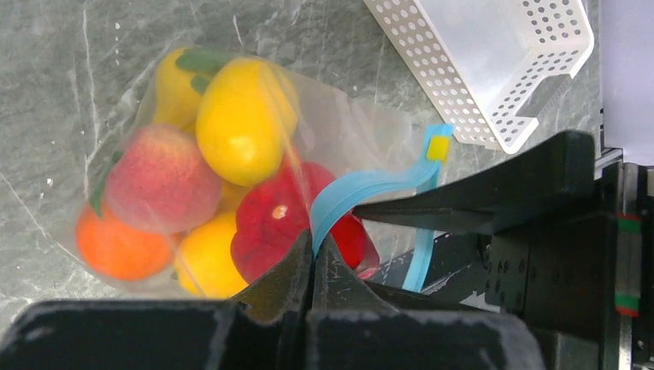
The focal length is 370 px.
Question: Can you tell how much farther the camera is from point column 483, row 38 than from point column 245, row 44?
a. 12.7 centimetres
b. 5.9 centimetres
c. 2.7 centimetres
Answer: a

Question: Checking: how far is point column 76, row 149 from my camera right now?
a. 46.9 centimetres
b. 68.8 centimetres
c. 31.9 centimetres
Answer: c

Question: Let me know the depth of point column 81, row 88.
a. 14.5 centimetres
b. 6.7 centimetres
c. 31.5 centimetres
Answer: c

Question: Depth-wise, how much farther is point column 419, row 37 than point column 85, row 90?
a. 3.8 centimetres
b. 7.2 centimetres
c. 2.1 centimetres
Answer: b

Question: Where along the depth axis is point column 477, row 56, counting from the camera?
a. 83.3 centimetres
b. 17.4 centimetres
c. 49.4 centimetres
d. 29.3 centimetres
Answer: c

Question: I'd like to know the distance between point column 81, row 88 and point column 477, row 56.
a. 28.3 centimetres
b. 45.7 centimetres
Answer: b

